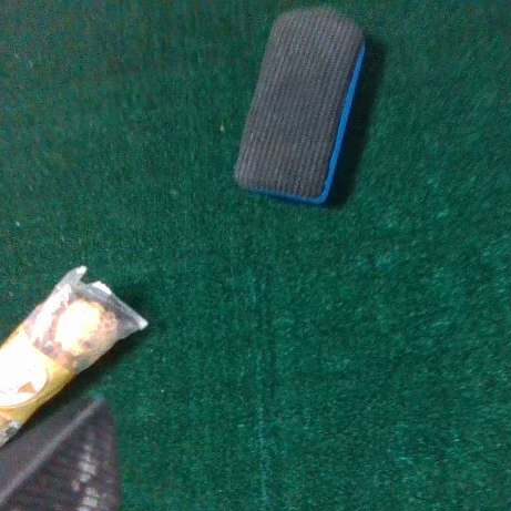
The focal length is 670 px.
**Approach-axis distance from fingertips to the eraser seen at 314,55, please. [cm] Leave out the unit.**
31.6

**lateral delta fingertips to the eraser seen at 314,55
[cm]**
left by 2.6

